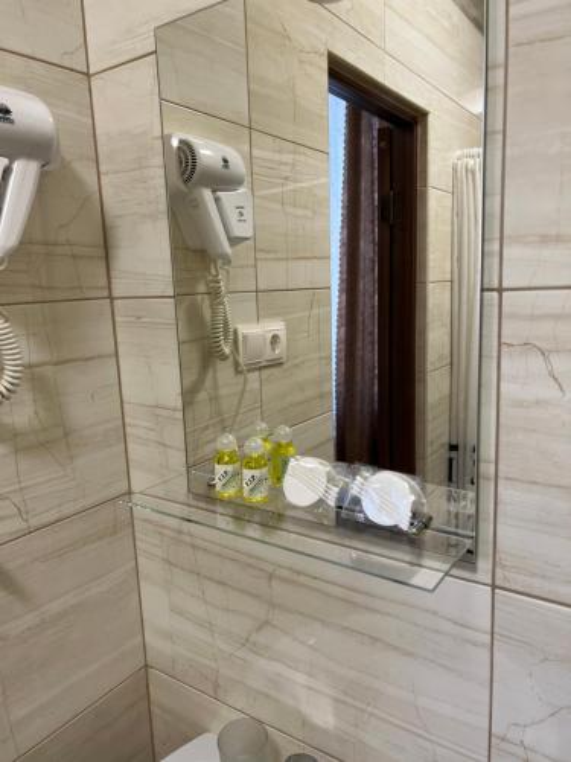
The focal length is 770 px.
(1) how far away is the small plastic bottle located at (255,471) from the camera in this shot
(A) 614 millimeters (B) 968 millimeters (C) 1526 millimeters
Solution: B
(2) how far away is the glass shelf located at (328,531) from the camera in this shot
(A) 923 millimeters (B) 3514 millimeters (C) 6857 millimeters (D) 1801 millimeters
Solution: A
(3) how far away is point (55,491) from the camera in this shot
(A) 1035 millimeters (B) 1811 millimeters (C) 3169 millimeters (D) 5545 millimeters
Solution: A
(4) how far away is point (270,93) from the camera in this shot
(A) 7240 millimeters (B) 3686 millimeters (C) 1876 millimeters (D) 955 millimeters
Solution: D
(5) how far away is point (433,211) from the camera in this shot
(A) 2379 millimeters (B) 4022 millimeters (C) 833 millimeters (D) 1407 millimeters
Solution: C
